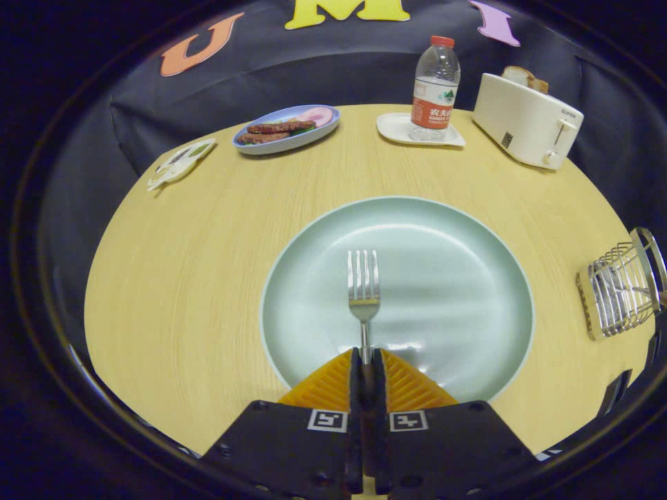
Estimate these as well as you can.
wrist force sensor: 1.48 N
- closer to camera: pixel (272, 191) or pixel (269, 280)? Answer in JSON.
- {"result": "pixel (269, 280)"}
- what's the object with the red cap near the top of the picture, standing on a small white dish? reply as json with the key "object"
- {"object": "plastic water bottle"}
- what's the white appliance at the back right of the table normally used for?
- toasting bread
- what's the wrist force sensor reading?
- 1.48 N
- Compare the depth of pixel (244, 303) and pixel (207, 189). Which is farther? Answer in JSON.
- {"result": "pixel (207, 189)"}
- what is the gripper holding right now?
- a fork
